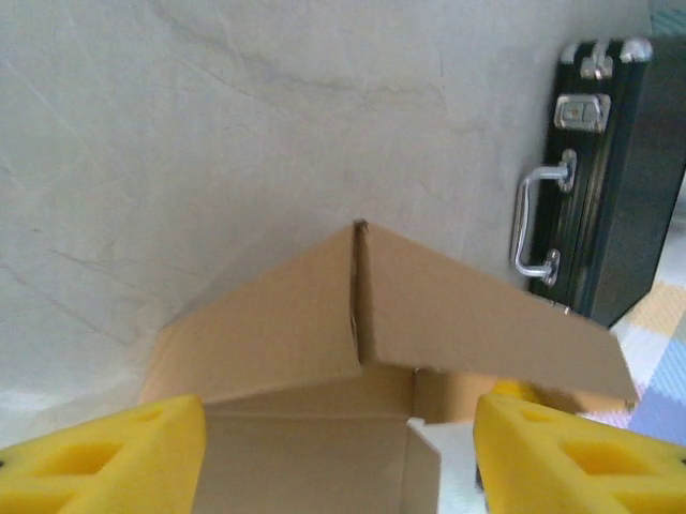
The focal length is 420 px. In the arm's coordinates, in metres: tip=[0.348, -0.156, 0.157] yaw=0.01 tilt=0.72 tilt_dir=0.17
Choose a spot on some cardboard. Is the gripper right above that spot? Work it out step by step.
Cardboard: at (372, 331)
Spot straight below the gripper: (287, 376)
Gap right in the image ≈ 0.010 m
Gap up in the image ≈ 0.017 m
Image right, in the arm's axes = (cos(yaw), sin(yaw)) = (cos(0.01), sin(0.01)) = (1.000, 0.010)
Image up, in the arm's axes = (-sin(yaw), cos(yaw)) = (-0.010, 1.000)
Move = gap right × image right + gap up × image up = 0.010 × (1.000, 0.010) + 0.017 × (-0.010, 1.000) = (0.010, 0.017) m
Target = tip + move = (0.348, -0.156) + (0.010, 0.017) = (0.358, -0.139) m
Length of the move = √(0.010² + 0.017²) = 0.01972 m
Lined up (within 0.02 m)? 0.01972 < 0.02, so yes
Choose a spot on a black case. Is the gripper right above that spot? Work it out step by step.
Black case: at (606, 227)
Spot straight below the gripper: (287, 376)
Gap right in the image ≈ 0.356 m
Gap up in the image ≈ -0.036 m (measured in the arm's xy plane; from this camera angle, the point appears above the landing spot)
Image right, in the arm's axes = (cos(yaw), sin(yaw)) = (cos(0.01), sin(0.01)) = (1.000, 0.010)
Image up, in the arm's axes = (-sin(yaw), cos(yaw)) = (-0.010, 1.000)
Move = gap right × image right + gap up × image up = 0.356 × (1.000, 0.010) + (-0.036) × (-0.010, 1.000) = (0.356, -0.032) m
Target = tip + move = (0.348, -0.156) + (0.356, -0.032) = (0.704, -0.188) m
Length of the move = √(0.356² + (-0.032)²) = 0.357 m
Lined up (within 0.02 m)? 0.357 ≥ 0.02, so no
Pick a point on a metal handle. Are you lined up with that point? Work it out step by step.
Metal handle: at (563, 171)
Spot straight below the gripper: (287, 376)
Gap right in the image ≈ 0.334 m
Gap up in the image ≈ 0.011 m
Image right, in the arm's axes = (cos(yaw), sin(yaw)) = (cos(0.01), sin(0.01)) = (1.000, 0.010)
Image up, in the arm's axes = (-sin(yaw), cos(yaw)) = (-0.010, 1.000)
Move = gap right × image right + gap up × image up = 0.334 × (1.000, 0.010) + 0.011 × (-0.010, 1.000) = (0.334, 0.014) m
Target = tip + move = (0.348, -0.156) + (0.334, 0.014) = (0.682, -0.142) m
Length of the move = √(0.334² + 0.014²) = 0.334 m
Lined up (within 0.02 m)? 0.334 ≥ 0.02, so no
